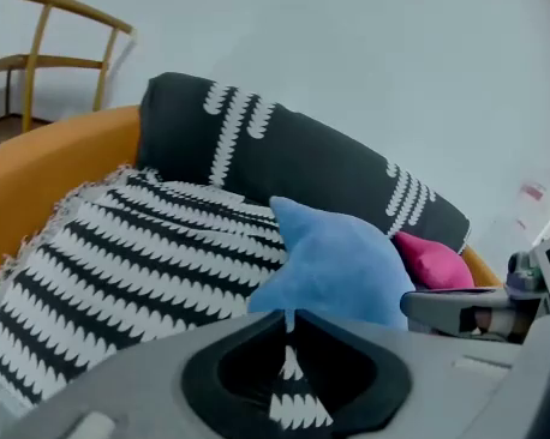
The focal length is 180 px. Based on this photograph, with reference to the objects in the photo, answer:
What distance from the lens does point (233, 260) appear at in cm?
31.5

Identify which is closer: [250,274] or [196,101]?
[250,274]

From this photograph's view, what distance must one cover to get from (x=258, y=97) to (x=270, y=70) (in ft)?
0.32

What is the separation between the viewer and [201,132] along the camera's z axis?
43.7 centimetres

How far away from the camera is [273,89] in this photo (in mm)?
457

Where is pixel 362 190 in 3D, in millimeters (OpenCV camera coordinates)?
(266, -92, 517)

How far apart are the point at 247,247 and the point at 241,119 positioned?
0.33 m

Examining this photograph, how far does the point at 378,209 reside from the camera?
1.786ft

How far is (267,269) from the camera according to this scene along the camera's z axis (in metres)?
0.33

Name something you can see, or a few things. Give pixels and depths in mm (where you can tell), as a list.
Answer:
- wooden chair (25,74)
- dark patterned bolster (303,160): 484 mm

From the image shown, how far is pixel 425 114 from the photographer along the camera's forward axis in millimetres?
435

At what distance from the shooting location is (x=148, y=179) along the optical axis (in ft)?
1.35

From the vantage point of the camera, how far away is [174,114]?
40.9cm

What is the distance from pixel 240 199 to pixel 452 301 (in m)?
0.46

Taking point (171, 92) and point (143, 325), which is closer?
point (143, 325)

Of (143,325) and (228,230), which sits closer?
(143,325)

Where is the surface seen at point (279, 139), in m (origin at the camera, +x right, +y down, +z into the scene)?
(0.009, -0.213, 0.462)

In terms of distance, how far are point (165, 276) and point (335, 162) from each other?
482 mm
